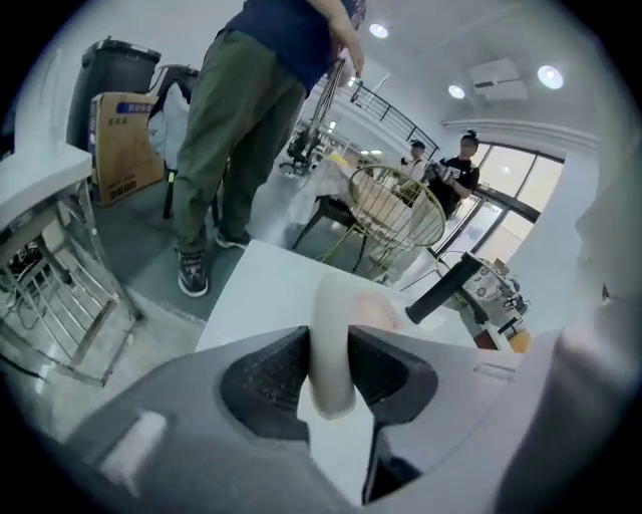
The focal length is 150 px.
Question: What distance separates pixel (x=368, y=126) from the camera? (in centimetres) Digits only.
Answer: 421.4

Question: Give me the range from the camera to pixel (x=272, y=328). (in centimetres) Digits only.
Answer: 16.8

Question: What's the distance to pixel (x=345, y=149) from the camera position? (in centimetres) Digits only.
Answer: 479.6

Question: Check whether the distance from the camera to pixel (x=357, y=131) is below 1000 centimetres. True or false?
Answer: true

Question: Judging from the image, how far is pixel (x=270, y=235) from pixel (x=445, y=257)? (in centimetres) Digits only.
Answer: 479.2

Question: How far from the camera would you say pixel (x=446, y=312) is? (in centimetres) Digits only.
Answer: 38.7

